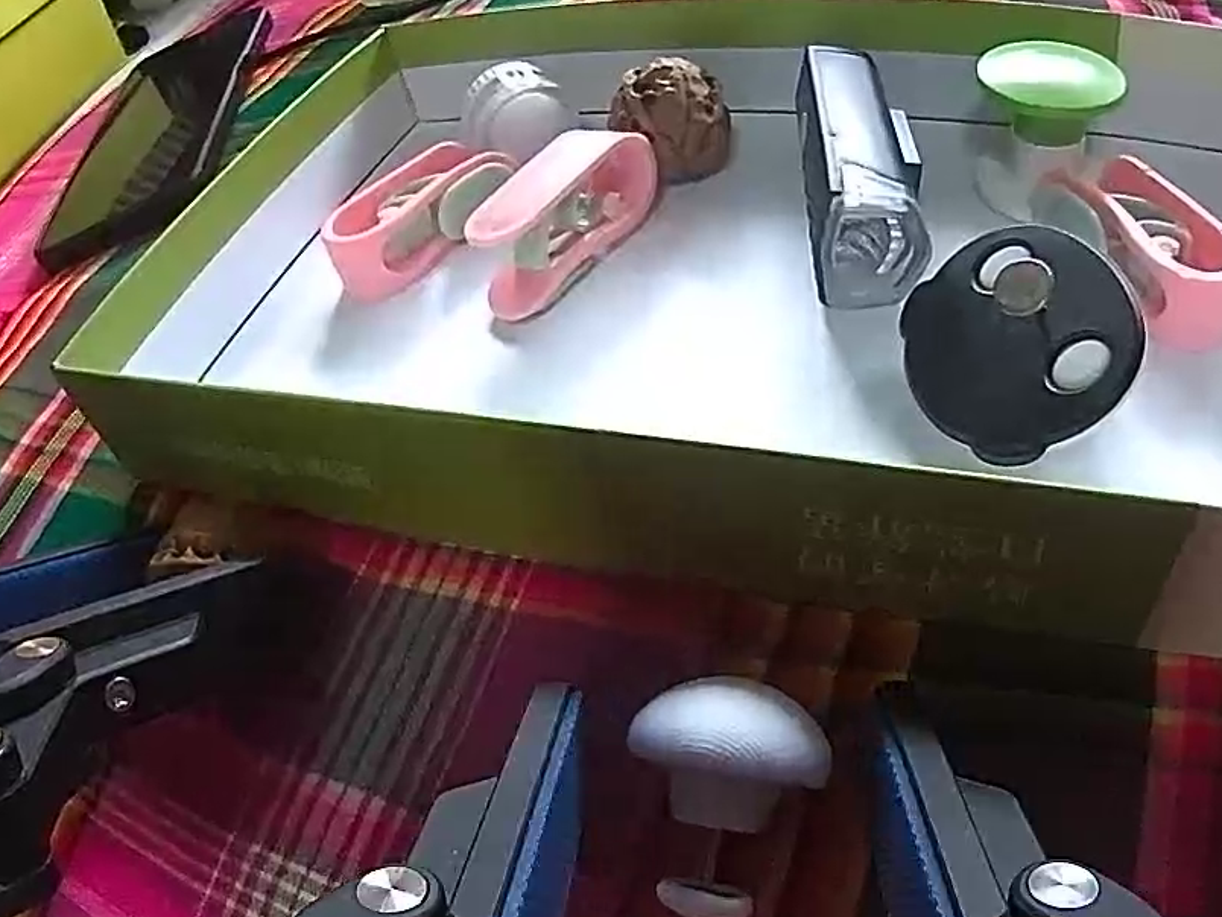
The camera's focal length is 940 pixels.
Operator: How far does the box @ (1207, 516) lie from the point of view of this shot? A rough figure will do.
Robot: 101 millimeters
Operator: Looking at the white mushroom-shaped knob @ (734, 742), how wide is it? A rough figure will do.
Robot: 19 millimeters
